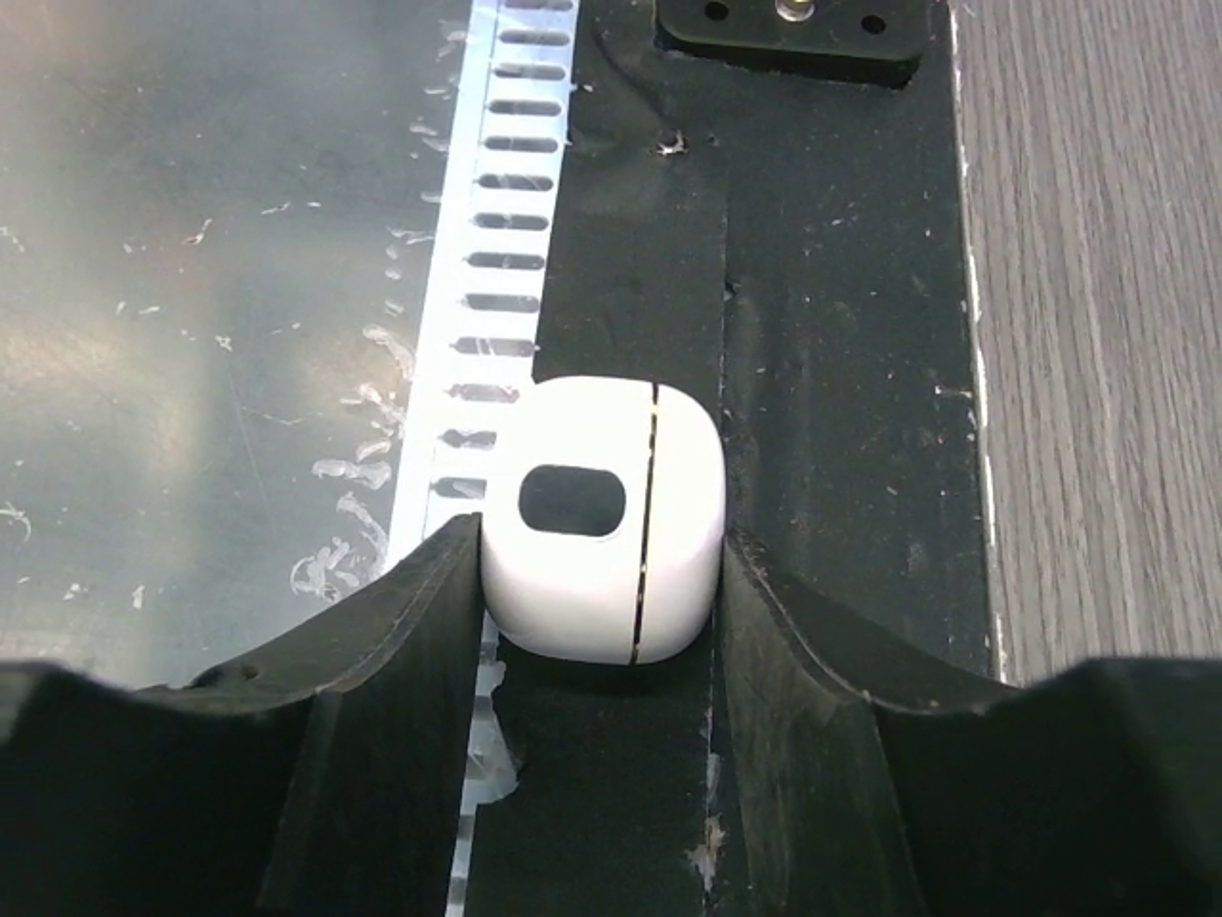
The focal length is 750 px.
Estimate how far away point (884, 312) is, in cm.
17.3
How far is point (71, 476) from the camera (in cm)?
15.4
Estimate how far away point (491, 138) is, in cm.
18.2
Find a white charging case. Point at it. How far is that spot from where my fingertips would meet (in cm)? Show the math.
Where the fingertips would meet: at (599, 548), depth: about 14.9 cm
White charging case: at (604, 497), depth: about 13.3 cm
Ahead = object depth - fingertip depth = 13.3 - 14.9 = -1.6 cm
Right of the fingertips: about 0.1 cm
Down from the fingertips: about -1.1 cm
Straight-line distance = sqrt(ahead^2 + right^2 + down^2) = sqrt((-1.6)^2 + 0.1^2 + (-1.1)^2) = 1.9 cm
